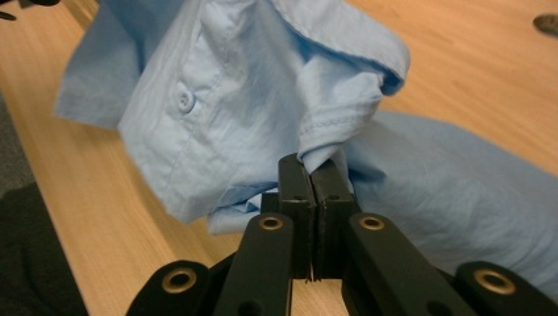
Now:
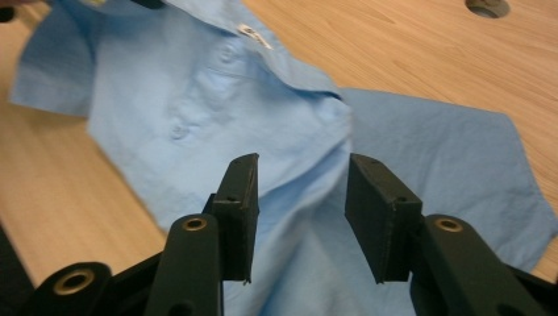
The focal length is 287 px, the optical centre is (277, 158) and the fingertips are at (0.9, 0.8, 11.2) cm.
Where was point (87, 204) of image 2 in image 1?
[134, 212]
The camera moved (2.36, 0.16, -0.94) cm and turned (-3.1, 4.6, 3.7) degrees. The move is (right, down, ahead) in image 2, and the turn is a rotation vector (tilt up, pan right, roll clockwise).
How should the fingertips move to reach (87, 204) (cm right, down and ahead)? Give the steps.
In image 1: (134, 212)
Lens distortion: small
With the camera's turn undone = (134, 212) rotated by (3.1, -4.6, -3.7) degrees = (109, 208)
Disparity in x = 109 - 87 = 22 px
Pixels from centre = 109 - 277 = -168 px
Depth = (focal length * move right - pixels from centre * move ahead) / disparity = (287 * 2.36 - (-168) * (-0.94)) / 22 = (677.32 - 157.92) / 22 = 519.4 / 22 = 23.6 cm
Right of the camera ~ -15.8 cm
Down from the camera ~ 3.8 cm
From the fingertips = (right, down, depth) - fingertips = (-15.8, 3.8, 23.6) - (0.9, 0.8, 11.2) = (-16.7, 3.0, 12.4) cm
Between the fingers? no
